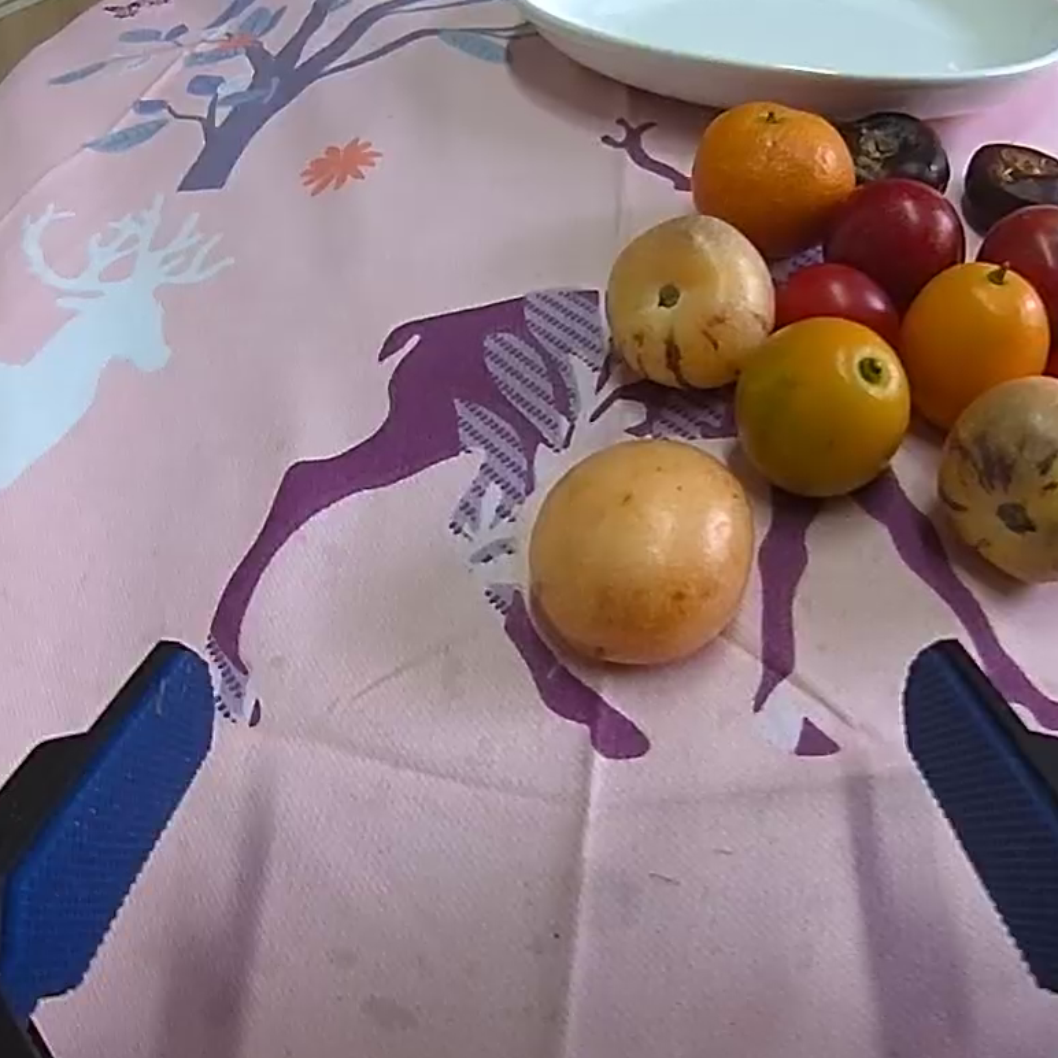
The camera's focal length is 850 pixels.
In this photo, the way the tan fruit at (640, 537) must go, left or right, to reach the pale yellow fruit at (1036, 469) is right.
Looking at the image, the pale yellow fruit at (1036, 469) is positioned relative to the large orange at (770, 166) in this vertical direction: down.
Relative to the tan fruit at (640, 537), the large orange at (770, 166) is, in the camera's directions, 4.3 cm to the right, 8.7 cm up and 6.9 cm forward.
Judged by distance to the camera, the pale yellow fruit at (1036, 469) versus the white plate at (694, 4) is closer.
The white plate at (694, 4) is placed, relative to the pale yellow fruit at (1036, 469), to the left in this shot.
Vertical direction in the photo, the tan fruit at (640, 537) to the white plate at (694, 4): up.
